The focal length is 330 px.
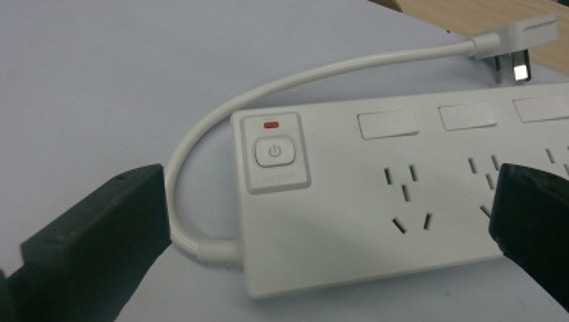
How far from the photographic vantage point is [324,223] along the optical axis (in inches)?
5.75

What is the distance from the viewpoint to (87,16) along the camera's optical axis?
206 millimetres

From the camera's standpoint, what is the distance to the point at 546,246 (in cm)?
7.3

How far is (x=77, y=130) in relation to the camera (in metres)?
0.181

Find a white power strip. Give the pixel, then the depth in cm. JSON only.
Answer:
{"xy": [423, 193], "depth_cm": 15.2}

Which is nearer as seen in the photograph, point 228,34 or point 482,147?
point 482,147

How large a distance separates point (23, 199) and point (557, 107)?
0.278 meters

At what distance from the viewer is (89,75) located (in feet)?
0.630

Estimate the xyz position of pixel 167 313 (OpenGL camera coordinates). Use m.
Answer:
(-0.053, -0.069, -0.153)

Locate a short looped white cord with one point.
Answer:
[298, 77]

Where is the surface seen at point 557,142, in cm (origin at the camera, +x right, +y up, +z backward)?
(14.1, 0.9, -16.4)

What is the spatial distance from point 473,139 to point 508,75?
0.067 m

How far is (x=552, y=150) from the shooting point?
16.2cm

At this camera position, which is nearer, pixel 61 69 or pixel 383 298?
pixel 383 298

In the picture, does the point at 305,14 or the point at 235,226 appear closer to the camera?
the point at 235,226

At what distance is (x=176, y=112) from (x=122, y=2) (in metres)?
0.088

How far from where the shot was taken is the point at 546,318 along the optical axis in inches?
6.31

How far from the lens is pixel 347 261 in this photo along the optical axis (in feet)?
0.464

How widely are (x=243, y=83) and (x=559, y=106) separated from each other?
174mm
